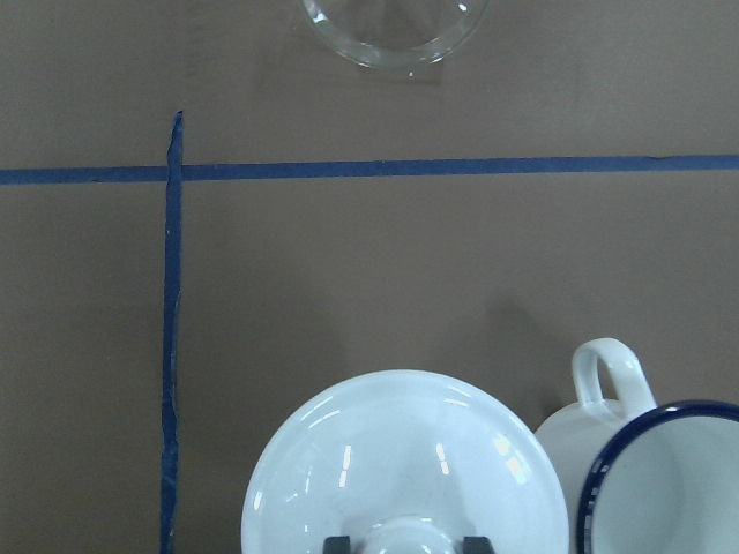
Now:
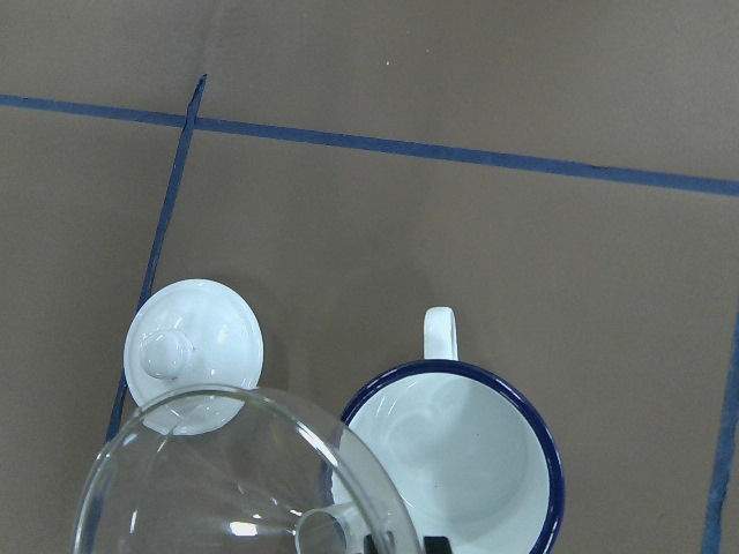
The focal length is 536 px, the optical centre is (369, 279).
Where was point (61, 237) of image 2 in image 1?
[17, 354]
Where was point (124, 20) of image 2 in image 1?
[42, 54]
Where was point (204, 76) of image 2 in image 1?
[180, 114]
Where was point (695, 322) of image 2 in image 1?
out of view
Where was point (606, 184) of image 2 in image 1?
[673, 173]
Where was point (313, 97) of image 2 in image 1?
[333, 123]
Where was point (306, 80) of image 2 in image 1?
[319, 104]
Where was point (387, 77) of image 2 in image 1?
[416, 91]
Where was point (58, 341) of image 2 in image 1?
[47, 495]
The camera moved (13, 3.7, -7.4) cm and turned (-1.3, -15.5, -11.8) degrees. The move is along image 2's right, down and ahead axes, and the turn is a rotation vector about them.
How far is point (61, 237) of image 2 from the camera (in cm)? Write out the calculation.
Same point in image 1: (17, 354)
Lens distortion: small
Without the rotation = (17, 354) rotated by (1.3, 15.5, 11.8) degrees = (191, 283)
Parallax in x = 191 - 61 = 130 px
Pixels from centre = 191 - 369 = -178 px
Depth = (focal length · move right - pixels from centre · move ahead) / parallax = (536 · 13 - (-178) · (-7.4)) / 130 = (6968 - 1317.2) / 130 = 5650.8 / 130 = 43.5 cm
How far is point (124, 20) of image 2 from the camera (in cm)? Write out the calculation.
Same point in image 1: (42, 54)
Lens distortion: small
Without the rotation = (42, 54) rotated by (1.3, 15.5, 11.8) degrees = (260, 21)
Parallax in x = 260 - 124 = 136 px
Pixels from centre = 260 - 369 = -109 px
Depth = (focal length · move right - pixels from centre · move ahead) / parallax = (536 · 13 - (-109) · (-7.4)) / 136 = (6968 - 806.6) / 136 = 6161.4 / 136 = 45.3 cm
